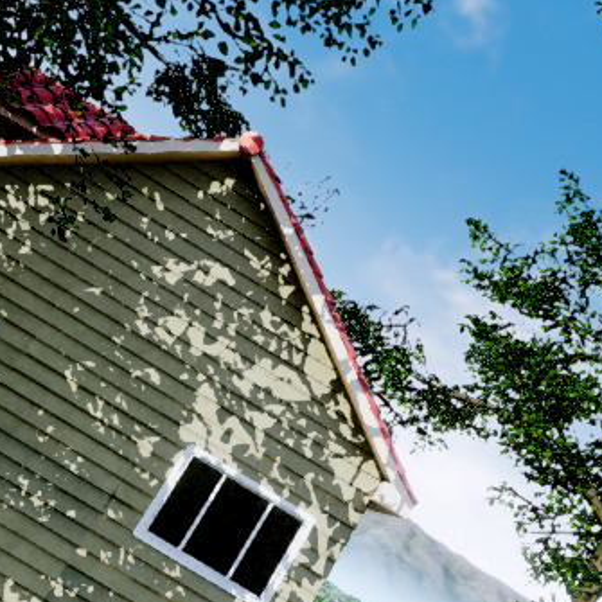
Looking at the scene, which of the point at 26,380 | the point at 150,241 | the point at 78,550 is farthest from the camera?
the point at 150,241

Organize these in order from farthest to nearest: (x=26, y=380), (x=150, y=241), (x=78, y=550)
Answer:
(x=150, y=241) > (x=26, y=380) > (x=78, y=550)

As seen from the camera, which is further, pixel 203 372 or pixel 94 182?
pixel 94 182

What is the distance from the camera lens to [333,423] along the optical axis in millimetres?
7821

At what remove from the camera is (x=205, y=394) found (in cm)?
778

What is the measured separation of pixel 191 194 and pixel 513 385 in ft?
40.3

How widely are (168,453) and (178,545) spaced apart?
1221mm

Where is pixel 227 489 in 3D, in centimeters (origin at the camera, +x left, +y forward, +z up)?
(100, 747, -257)

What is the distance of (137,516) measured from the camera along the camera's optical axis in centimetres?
721

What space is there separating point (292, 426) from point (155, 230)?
3.36 metres

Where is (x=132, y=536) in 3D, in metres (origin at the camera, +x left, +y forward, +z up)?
(2.22, 7.13, -3.09)

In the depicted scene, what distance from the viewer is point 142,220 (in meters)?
8.44

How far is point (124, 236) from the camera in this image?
8.34 metres

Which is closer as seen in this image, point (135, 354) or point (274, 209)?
point (135, 354)

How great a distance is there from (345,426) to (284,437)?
87 cm

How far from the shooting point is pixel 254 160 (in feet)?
28.2

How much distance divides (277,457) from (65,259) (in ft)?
13.1

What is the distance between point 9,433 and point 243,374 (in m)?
3.14

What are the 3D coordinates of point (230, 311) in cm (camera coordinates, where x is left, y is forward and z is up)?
(98, 817, -20)

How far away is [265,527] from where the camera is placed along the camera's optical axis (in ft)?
24.2

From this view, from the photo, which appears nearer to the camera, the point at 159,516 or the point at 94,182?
the point at 159,516

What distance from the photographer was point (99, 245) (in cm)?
826

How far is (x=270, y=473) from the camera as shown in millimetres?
7534
